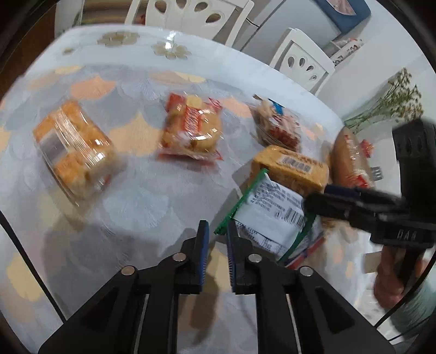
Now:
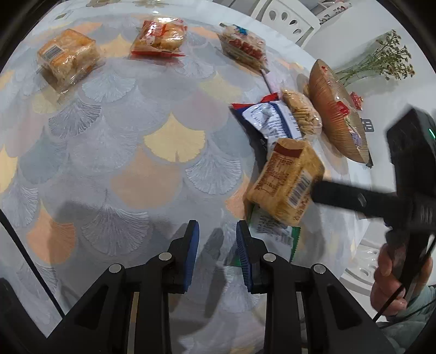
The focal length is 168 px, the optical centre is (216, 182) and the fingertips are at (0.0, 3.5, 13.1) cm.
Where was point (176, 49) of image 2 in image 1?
[213, 150]
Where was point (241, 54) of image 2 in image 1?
[277, 143]
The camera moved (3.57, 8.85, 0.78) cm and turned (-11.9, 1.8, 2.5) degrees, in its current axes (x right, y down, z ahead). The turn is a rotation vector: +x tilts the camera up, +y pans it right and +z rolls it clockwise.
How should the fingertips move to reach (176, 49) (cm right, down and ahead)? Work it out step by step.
In image 1: (213, 150)
Lens distortion: too large to triangulate
Depth ≈ 14.3 cm
Right of the camera ≈ -4.6 cm
Down from the camera ≈ -15.1 cm
Offset = (right, down, depth) - fingertips = (-4.6, -15.1, 14.3) - (0.0, 3.5, 13.1) = (-4.6, -18.6, 1.2) cm
Between the fingers? no
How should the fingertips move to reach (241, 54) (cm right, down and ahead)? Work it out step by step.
In image 1: (277, 143)
Lens distortion: too large to triangulate
Depth ≈ 19.0 cm
Right of the camera ≈ 3.7 cm
Down from the camera ≈ -18.7 cm
Offset = (right, down, depth) - fingertips = (3.7, -18.7, 19.0) - (0.0, 3.5, 13.1) = (3.7, -22.2, 5.9) cm
Between the fingers? no
